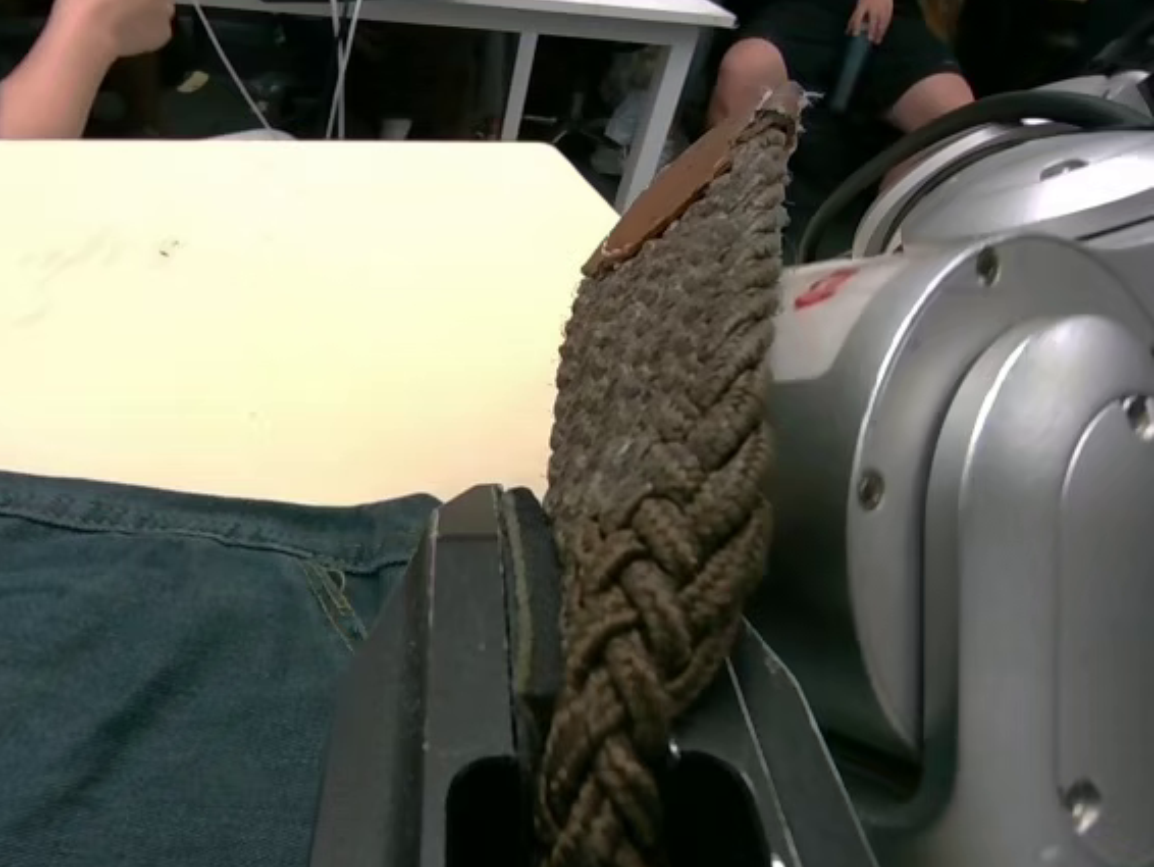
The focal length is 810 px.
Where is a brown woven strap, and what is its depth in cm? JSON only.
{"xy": [657, 508], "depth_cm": 6.3}
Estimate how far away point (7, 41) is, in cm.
77.5
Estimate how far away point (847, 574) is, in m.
0.093
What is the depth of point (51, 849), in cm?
21.2
